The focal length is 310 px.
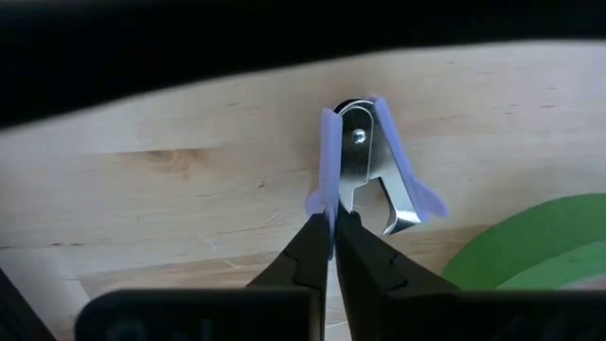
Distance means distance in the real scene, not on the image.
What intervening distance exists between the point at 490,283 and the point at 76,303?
19.2 cm

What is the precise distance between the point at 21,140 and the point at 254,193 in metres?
0.084

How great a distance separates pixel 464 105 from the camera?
10.8cm

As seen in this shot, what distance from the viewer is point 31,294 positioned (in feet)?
0.484

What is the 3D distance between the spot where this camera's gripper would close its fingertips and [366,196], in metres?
0.019

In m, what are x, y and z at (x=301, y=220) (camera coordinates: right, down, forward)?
(-0.002, 0.020, 0.131)

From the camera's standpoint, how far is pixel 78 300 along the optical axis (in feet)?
0.495

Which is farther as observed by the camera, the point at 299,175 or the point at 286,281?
the point at 299,175

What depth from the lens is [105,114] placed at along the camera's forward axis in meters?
0.104

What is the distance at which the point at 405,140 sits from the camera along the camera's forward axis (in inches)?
4.48

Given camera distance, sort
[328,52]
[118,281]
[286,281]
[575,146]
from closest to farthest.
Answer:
1. [286,281]
2. [328,52]
3. [575,146]
4. [118,281]

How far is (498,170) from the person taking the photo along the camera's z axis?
0.122 m

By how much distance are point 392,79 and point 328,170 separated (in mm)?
38

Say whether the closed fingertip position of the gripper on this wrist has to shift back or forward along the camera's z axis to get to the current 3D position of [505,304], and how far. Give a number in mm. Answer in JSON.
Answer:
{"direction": "back", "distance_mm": 74}

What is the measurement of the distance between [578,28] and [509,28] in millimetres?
22

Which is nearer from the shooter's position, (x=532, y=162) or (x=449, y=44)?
(x=449, y=44)

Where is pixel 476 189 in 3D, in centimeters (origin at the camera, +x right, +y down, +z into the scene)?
(7.1, 0.7, 12.6)

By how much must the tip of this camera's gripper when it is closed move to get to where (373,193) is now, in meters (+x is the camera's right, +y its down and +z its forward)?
(0.016, -0.011, 0.009)

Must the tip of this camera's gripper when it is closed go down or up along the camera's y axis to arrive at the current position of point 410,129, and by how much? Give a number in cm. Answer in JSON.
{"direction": "up", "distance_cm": 3.5}

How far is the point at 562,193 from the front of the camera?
0.128 meters

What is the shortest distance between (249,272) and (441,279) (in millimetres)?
102

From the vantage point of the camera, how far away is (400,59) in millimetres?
99

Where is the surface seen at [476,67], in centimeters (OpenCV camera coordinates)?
(5.7, -3.5, 10.1)

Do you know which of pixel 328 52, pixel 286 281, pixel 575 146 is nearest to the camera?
pixel 286 281

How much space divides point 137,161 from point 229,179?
3.4 centimetres

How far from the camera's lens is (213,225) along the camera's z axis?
0.130 meters
